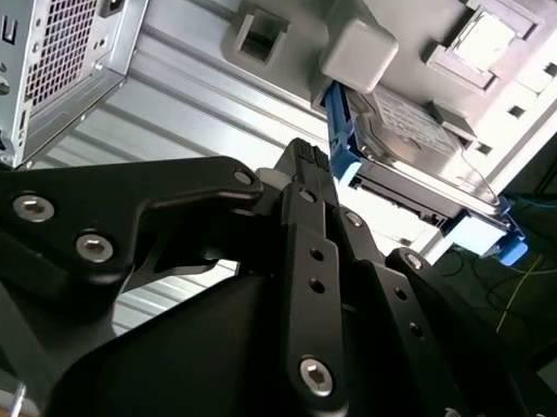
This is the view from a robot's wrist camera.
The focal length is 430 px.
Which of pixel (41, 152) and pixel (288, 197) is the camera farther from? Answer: pixel (41, 152)
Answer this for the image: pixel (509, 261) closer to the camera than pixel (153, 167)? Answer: no
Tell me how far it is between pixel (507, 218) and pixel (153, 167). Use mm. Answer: about 221 mm
